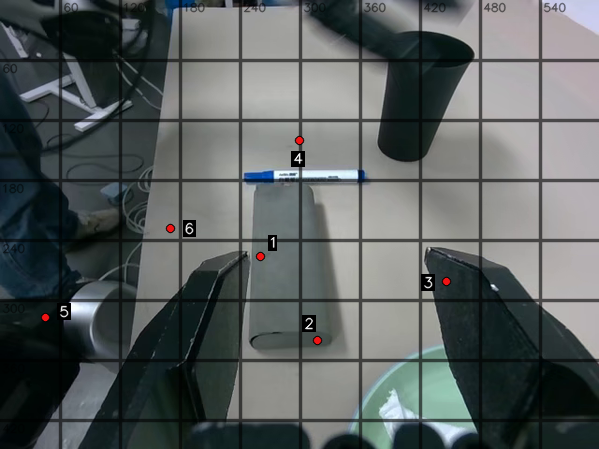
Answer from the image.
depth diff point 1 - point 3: 20.4 centimeters
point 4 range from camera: 42.7 centimeters
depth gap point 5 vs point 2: 10.0 centimeters
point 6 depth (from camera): 33.8 centimeters
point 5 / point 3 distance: 39.8 centimeters
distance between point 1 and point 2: 7.8 centimeters
